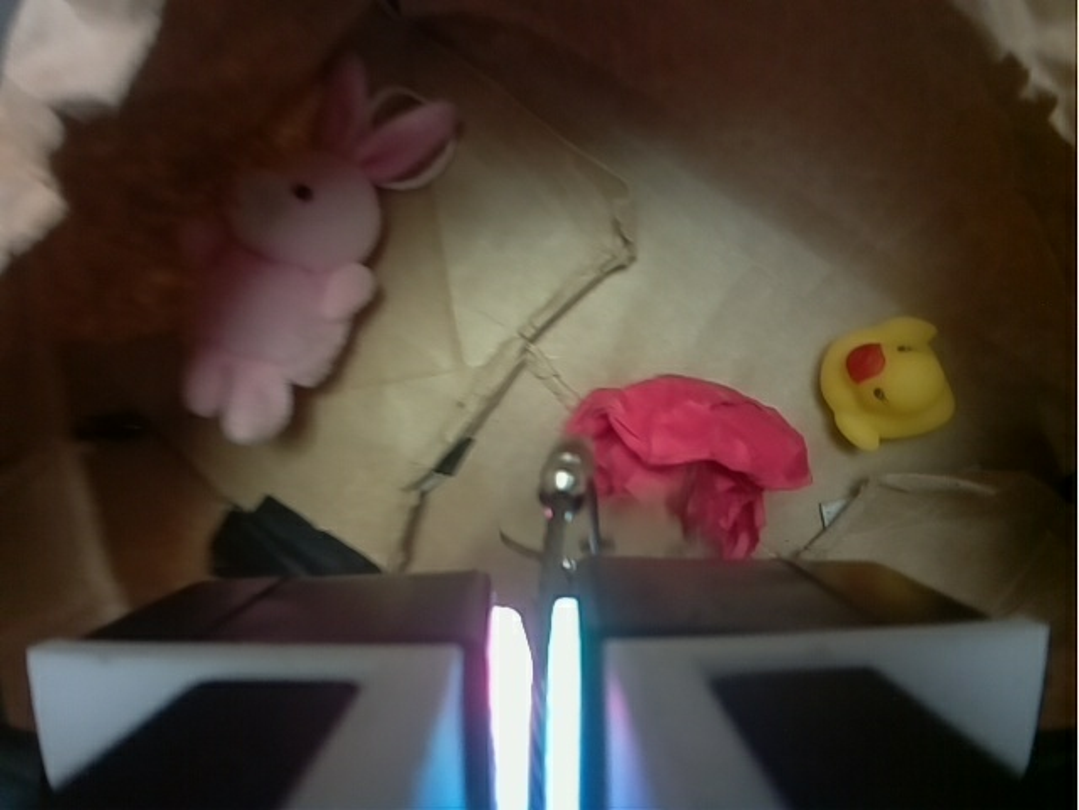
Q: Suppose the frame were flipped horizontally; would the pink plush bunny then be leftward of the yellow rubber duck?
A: No
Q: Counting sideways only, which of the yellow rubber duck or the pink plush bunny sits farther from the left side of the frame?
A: The yellow rubber duck
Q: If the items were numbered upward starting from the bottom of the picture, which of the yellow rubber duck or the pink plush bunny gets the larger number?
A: The pink plush bunny
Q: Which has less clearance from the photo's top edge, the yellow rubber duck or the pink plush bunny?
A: The pink plush bunny
